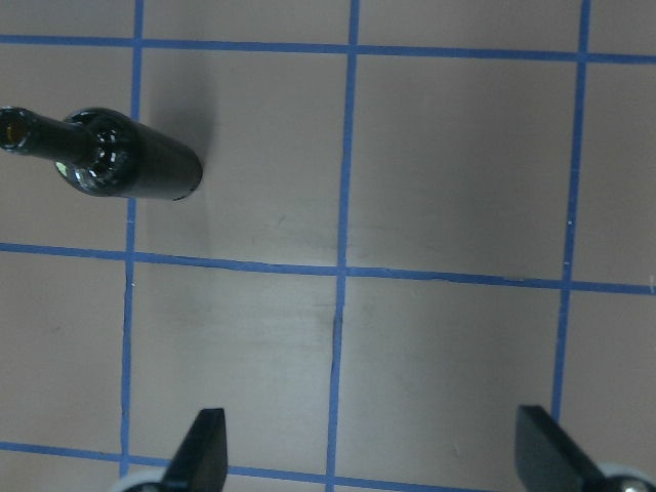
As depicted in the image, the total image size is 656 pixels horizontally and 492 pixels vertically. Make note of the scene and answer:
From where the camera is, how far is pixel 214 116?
0.53 meters

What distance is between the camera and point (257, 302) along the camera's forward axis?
0.53 m

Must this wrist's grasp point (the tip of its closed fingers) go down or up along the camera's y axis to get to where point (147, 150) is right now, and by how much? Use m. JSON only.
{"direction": "up", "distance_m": 0.137}

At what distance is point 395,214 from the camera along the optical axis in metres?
0.52

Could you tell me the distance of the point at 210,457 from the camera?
128 millimetres

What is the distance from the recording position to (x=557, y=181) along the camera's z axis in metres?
0.50

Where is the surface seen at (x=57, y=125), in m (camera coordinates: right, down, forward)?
(-0.179, -0.078, 0.309)

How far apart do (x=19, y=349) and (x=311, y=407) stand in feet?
1.14

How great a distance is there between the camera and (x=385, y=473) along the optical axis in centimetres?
53.1

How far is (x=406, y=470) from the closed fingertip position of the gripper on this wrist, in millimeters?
422

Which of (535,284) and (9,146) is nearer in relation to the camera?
(9,146)

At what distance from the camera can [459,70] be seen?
0.50 m

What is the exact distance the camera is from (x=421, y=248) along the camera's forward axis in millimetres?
516

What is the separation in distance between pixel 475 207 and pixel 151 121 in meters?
0.37

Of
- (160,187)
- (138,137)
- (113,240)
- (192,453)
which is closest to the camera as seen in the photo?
(192,453)

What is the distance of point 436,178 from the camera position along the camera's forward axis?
0.51 metres

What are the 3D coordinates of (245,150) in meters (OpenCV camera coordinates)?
(-0.096, -0.105, 0.524)

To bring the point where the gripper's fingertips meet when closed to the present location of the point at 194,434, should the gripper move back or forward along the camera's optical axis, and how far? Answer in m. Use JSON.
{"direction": "back", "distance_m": 0.032}

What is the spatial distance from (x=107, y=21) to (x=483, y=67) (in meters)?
0.42

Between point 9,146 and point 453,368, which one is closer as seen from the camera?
point 9,146

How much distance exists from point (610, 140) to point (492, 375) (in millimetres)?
278

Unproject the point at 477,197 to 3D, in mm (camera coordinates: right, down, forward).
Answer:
(155, -51, 509)

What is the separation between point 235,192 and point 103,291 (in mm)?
192

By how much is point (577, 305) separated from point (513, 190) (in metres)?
0.14

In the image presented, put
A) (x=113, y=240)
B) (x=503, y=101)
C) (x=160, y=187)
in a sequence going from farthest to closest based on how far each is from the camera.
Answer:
1. (x=113, y=240)
2. (x=503, y=101)
3. (x=160, y=187)

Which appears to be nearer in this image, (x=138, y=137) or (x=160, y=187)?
(x=138, y=137)

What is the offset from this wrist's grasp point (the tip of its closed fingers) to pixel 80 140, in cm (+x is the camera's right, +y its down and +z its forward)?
(-18.7, -13.1, 16.8)
